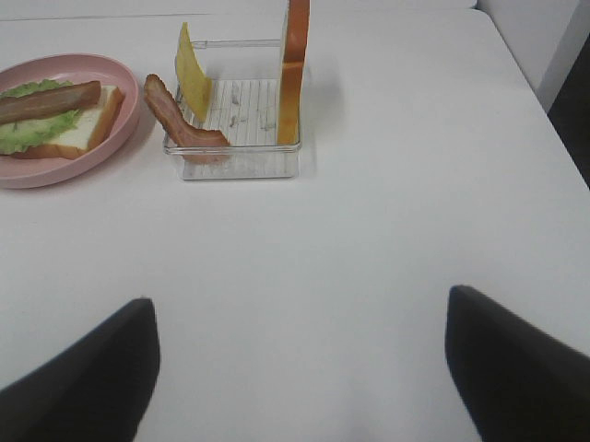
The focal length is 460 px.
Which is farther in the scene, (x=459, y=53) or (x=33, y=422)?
(x=459, y=53)

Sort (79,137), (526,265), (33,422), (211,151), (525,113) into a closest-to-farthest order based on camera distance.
(33,422)
(526,265)
(211,151)
(79,137)
(525,113)

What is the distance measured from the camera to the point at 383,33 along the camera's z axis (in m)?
0.645

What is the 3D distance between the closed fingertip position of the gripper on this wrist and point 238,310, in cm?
26.9

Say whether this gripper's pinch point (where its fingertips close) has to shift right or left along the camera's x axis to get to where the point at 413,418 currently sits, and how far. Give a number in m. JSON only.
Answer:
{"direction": "right", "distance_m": 0.082}

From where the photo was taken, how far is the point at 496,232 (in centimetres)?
42.5

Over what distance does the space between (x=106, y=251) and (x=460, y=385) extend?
0.374 meters

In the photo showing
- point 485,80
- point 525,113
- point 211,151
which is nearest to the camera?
point 211,151

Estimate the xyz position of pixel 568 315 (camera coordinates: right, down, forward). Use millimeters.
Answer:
(218, 89, 371)

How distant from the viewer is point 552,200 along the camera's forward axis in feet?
1.470

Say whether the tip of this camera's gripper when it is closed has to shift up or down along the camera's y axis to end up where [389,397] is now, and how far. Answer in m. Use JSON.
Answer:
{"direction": "down", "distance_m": 0.107}

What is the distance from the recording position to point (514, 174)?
0.471 metres

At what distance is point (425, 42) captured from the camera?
62.8 cm

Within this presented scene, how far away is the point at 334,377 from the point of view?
34.3 cm

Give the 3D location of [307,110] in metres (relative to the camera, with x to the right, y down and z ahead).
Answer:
(0.014, -0.110, 0.543)

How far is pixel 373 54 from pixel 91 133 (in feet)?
1.191

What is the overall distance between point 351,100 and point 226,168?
0.615 ft

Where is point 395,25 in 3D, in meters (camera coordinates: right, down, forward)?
(0.141, -0.254, 0.658)

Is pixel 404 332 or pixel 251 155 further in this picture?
pixel 251 155

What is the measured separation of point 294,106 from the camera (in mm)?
451

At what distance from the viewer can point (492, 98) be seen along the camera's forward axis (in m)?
0.550

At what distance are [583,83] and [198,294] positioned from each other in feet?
1.682

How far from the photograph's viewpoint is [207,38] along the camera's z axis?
645 millimetres

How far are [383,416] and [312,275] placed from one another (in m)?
0.123

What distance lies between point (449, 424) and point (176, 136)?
0.337 m

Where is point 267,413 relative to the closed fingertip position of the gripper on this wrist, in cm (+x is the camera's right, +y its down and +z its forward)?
(-2.0, 11.7, 20.7)
